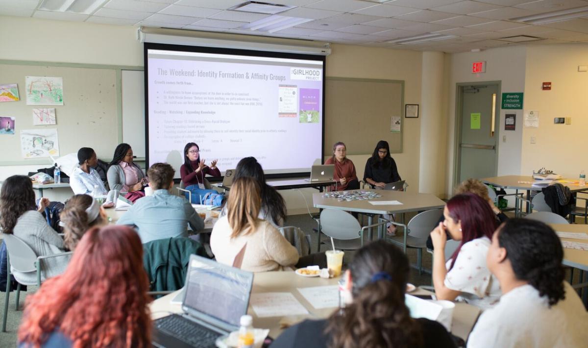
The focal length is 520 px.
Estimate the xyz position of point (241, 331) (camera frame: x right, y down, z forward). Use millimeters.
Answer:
(-189, 571, 1870)

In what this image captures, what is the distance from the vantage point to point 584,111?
879 cm

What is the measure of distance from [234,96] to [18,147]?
9.68ft

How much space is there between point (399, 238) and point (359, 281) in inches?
143

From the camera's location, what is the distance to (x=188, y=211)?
3.76 m

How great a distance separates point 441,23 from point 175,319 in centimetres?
584

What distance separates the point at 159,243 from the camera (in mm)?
2928

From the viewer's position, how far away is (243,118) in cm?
777

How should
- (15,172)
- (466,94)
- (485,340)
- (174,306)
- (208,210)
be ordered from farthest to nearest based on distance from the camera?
(466,94) > (15,172) > (208,210) > (174,306) > (485,340)

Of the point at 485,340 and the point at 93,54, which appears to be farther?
the point at 93,54

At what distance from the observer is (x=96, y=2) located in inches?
218

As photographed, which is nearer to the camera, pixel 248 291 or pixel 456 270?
pixel 248 291

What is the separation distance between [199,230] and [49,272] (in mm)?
1069

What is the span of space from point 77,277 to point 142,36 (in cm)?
589

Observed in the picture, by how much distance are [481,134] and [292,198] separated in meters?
3.85

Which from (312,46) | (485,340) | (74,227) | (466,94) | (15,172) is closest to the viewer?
(485,340)

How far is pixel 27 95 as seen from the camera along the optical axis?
20.6 feet

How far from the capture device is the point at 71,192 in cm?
667

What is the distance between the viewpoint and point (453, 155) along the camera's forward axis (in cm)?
1009

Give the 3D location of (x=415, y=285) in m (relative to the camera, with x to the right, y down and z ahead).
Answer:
(1.14, 1.04, 4.84)

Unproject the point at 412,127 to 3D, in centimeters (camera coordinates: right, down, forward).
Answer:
(222, -88, 970)

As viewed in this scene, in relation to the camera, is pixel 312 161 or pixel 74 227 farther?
pixel 312 161

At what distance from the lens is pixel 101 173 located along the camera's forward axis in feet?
21.4
